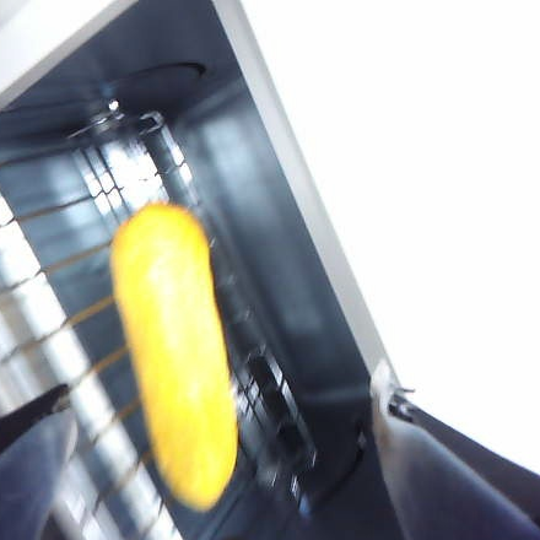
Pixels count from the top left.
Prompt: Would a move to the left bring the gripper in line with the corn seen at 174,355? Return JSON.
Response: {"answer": true}

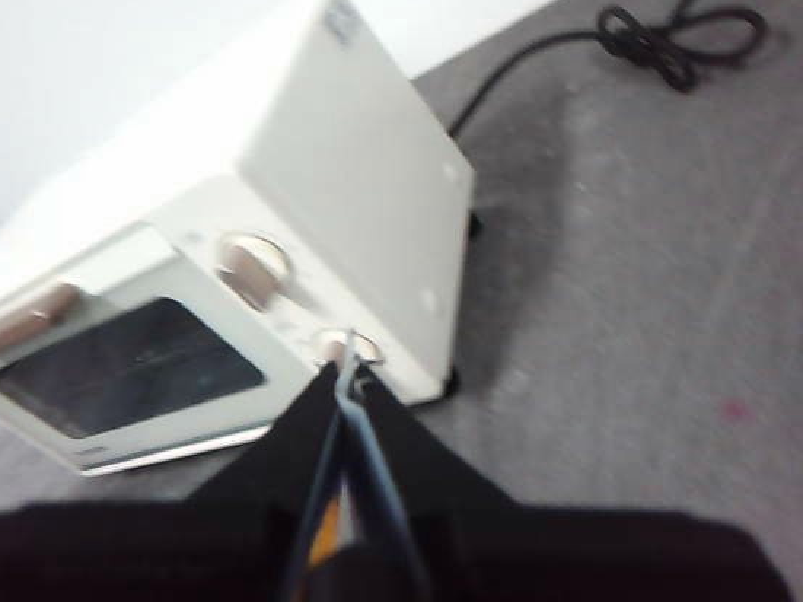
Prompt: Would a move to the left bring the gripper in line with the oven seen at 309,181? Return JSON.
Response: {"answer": true}

